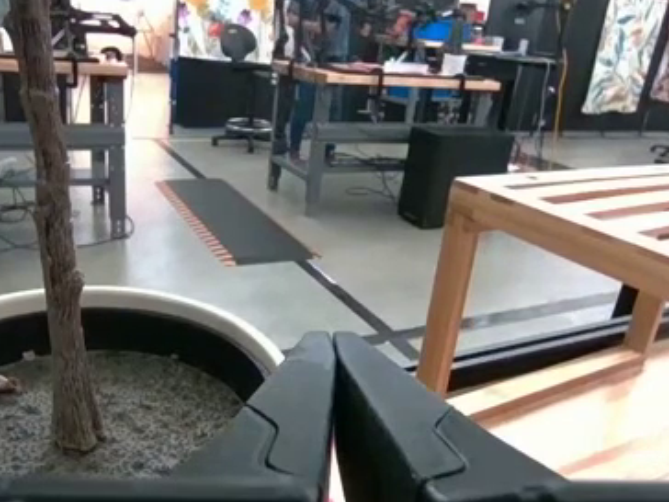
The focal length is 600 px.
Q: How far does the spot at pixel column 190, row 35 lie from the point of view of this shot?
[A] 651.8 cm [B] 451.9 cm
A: [B]
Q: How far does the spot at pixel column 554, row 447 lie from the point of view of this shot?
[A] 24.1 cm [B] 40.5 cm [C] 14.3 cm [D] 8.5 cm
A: [B]
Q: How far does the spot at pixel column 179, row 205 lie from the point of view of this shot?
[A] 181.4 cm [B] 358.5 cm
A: [B]
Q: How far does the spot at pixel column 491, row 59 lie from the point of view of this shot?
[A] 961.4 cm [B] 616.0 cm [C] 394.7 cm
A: [C]
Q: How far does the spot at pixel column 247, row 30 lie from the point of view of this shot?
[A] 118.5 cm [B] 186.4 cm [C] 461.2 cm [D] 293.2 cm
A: [C]
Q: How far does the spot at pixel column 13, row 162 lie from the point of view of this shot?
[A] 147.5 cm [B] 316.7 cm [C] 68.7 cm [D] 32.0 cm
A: [B]
